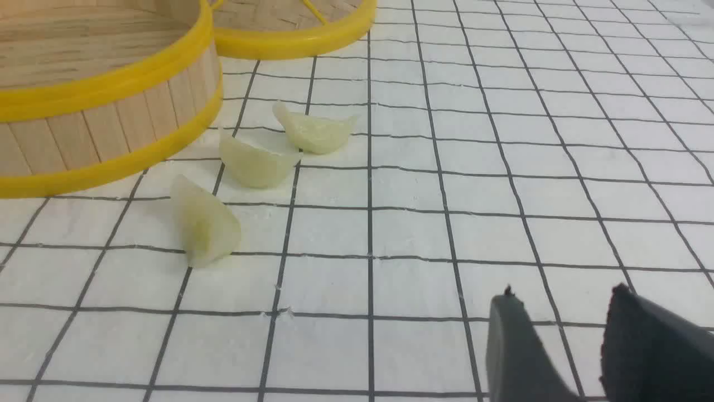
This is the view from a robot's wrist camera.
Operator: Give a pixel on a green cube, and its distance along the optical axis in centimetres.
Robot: I can't spot any green cube.
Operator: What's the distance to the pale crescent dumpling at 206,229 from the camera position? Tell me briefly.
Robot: 27 centimetres or so.
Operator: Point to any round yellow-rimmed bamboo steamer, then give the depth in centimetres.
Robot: 111,84, 29 centimetres
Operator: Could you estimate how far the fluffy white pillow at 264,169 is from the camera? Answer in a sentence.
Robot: I can't find the fluffy white pillow in this picture.
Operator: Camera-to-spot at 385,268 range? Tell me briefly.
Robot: Maybe 28 centimetres.
